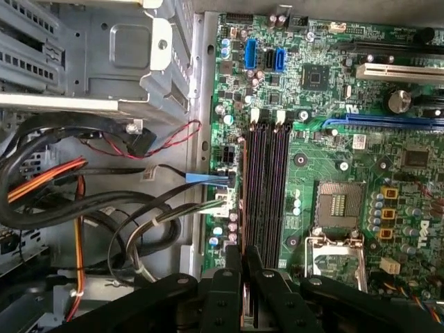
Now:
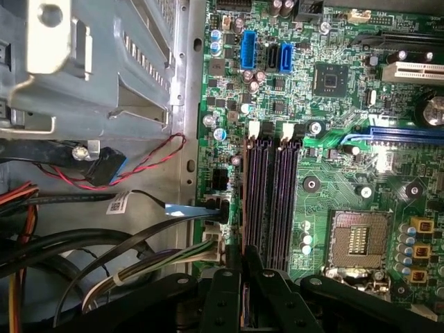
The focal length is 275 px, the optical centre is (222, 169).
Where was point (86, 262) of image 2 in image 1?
[123, 218]
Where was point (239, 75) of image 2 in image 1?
[243, 74]
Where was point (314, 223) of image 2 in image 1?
[303, 191]
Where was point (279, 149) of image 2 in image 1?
[275, 131]
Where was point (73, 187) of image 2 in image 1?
[114, 161]
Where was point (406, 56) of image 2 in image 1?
[374, 59]
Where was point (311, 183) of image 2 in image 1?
[300, 159]
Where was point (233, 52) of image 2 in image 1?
[239, 55]
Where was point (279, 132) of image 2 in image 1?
[275, 118]
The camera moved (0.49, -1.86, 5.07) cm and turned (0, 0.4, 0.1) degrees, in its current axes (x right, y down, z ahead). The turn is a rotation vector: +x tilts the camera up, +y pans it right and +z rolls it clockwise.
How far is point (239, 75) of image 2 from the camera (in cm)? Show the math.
In image 1: (243, 74)
Lens distortion: small
Corrected for the turn = (243, 74) rotated by (0, -0.4, -0.1) degrees = (241, 74)
Disparity in x = 241 − 239 = 2 px, too small to triangulate
Depth by eye ≈ 18.0 cm
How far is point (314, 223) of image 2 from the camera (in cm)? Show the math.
In image 1: (303, 191)
Lens distortion: small
Corrected for the turn = (303, 191) rotated by (0, -0.4, -0.1) degrees = (301, 191)
Disparity in y = 191 − 223 = -32 px
Pixels from centre = 191 − 169 = 22 px
Depth = (focal length × move down − pixels from centre × move ahead) / disparity = (275 × (-1.86) − 22 × 5.07) / (-32) = (-511.5 − 111.54) / (-32) = -623.04 / (-32) = 19.5 cm
